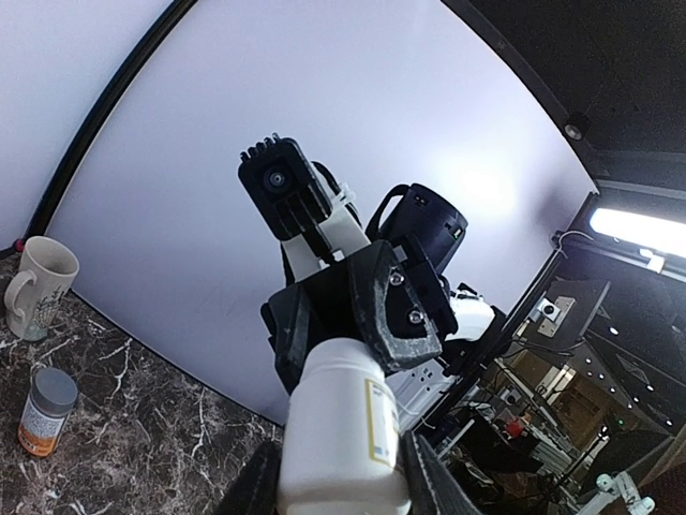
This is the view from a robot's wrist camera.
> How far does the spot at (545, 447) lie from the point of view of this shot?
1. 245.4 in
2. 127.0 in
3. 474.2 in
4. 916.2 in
2
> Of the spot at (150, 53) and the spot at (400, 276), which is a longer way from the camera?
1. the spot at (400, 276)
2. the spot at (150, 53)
2
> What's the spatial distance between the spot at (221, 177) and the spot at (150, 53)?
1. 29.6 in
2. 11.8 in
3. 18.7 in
2
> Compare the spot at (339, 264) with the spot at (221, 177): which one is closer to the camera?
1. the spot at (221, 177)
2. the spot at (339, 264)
2
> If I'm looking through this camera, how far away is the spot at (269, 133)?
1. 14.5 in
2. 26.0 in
2
